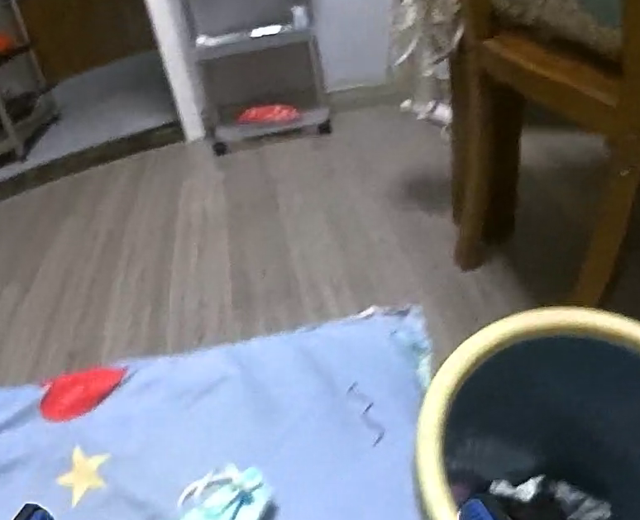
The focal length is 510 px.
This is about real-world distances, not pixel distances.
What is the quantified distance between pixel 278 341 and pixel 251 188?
84.6 cm

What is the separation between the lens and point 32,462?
34.8cm

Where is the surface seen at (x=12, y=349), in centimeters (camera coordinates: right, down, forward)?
(-59.8, 15.3, 85.3)

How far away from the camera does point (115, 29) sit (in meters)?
2.886

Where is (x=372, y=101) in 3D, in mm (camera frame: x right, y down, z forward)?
(177, -522, 1606)

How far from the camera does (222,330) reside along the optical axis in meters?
0.822

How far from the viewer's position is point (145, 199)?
127.6cm

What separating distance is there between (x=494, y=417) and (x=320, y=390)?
0.548 ft

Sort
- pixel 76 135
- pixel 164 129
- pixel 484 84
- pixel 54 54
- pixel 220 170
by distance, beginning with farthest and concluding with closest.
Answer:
1. pixel 54 54
2. pixel 76 135
3. pixel 164 129
4. pixel 220 170
5. pixel 484 84

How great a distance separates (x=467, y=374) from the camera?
36.0 cm

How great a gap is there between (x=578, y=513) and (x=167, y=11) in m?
1.519

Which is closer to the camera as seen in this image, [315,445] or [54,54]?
[315,445]

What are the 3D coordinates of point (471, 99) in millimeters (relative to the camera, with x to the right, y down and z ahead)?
(235, -255, 741)

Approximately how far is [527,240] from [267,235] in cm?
52.0

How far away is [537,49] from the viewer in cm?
56.5

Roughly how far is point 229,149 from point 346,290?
77.4cm

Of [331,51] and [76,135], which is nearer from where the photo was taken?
[331,51]

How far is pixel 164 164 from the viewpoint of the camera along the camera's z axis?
57.05 inches

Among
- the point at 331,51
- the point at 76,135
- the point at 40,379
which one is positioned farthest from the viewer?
the point at 76,135

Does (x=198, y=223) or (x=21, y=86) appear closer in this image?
(x=198, y=223)

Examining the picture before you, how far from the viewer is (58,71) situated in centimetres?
293.8

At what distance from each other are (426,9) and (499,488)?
2.295ft

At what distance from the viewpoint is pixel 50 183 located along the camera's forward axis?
154.4 centimetres
